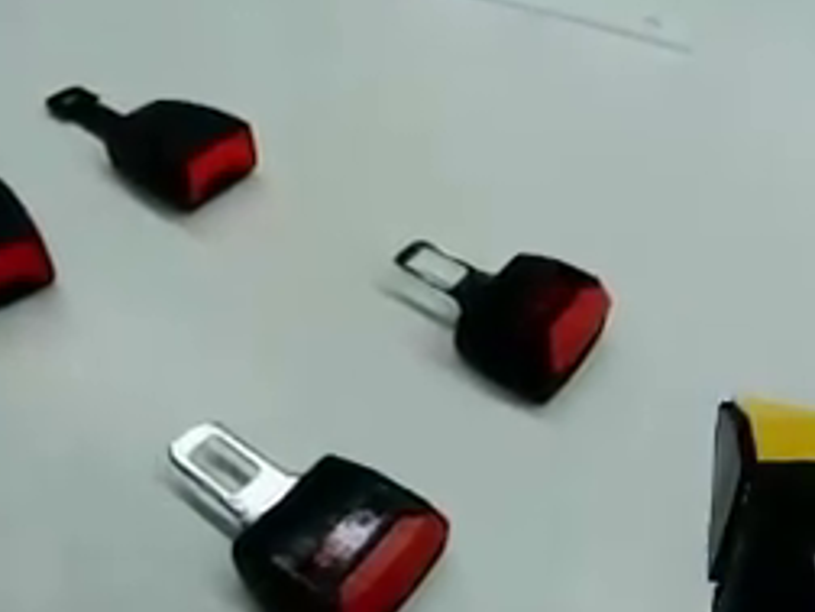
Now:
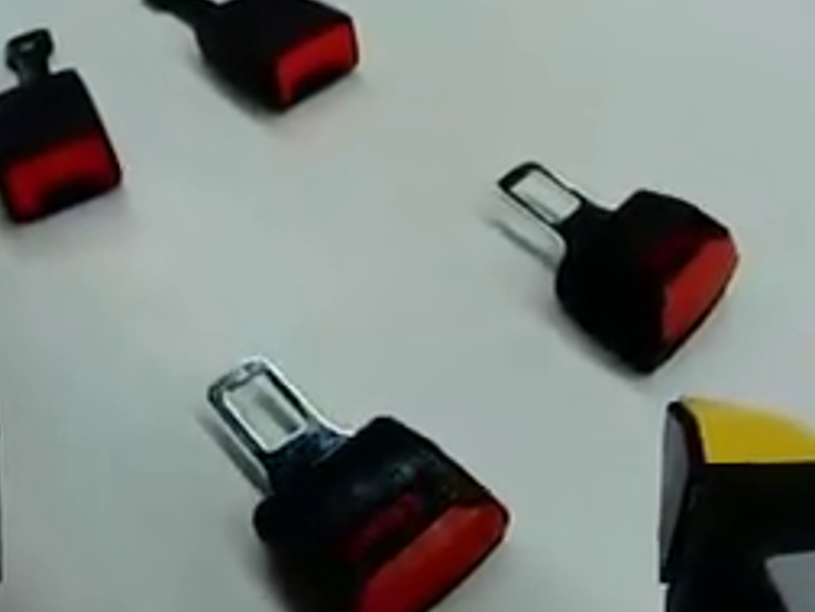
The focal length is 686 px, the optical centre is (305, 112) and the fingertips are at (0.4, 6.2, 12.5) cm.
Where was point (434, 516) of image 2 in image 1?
[390, 528]
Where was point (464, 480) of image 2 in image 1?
[408, 497]
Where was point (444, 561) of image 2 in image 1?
[403, 568]
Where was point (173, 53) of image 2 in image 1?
[83, 160]
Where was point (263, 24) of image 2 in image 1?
[168, 132]
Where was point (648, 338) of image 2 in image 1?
[541, 374]
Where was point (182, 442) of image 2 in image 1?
[148, 499]
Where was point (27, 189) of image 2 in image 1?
out of view
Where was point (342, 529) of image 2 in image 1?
[313, 549]
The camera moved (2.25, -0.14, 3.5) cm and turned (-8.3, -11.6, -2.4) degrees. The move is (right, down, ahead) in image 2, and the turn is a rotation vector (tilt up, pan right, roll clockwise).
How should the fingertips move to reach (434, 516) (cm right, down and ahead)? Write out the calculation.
Same point in image 1: (390, 528)
Lens distortion: too large to triangulate
Depth ≈ 13.9 cm
Right of the camera ≈ 3.0 cm
Down from the camera ≈ 9.5 cm
Offset = (right, down, depth) − fingertips = (3.0, 9.5, 13.9) − (0.4, 6.2, 12.5) = (2.6, 3.3, 1.4) cm
If I closed now, would that point be between the fingertips? no
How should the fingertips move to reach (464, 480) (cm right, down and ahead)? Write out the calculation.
Same point in image 1: (408, 497)
Lens distortion: too large to triangulate
Depth ≈ 14.7 cm
Right of the camera ≈ 3.9 cm
Down from the camera ≈ 9.0 cm
Offset = (right, down, depth) − fingertips = (3.9, 9.0, 14.7) − (0.4, 6.2, 12.5) = (3.5, 2.8, 2.2) cm
If I closed now, would that point be between the fingertips? no
